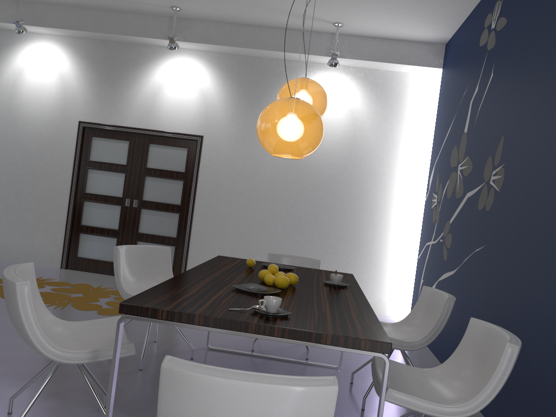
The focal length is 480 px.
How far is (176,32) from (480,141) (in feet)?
13.3

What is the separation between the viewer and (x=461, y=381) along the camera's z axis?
7.91 ft

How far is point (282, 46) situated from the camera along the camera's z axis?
6131mm

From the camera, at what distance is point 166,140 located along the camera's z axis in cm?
658

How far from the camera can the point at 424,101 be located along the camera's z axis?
629 centimetres

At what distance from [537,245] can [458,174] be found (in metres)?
1.93

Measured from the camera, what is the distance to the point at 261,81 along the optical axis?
6.45 m

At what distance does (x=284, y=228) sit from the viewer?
6.43m

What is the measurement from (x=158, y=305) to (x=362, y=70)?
5.13m

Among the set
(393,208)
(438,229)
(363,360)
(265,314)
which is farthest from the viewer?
(393,208)

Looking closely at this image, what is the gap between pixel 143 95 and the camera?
658 cm

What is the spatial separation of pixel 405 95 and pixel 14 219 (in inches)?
221

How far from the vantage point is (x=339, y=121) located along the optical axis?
6.37m

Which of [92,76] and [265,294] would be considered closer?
[265,294]

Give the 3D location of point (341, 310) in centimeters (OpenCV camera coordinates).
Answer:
(32, 51, 243)

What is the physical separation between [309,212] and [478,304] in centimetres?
301

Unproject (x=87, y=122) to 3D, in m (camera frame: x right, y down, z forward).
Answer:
(-2.62, -1.19, 6.63)

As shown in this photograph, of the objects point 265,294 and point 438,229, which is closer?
point 265,294

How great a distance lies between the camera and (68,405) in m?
2.71

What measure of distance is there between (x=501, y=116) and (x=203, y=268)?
100 inches

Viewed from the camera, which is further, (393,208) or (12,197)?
(12,197)

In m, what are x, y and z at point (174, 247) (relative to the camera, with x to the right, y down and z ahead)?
(-1.42, 0.53, 6.58)

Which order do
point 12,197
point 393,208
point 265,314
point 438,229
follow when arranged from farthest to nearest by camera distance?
point 12,197
point 393,208
point 438,229
point 265,314
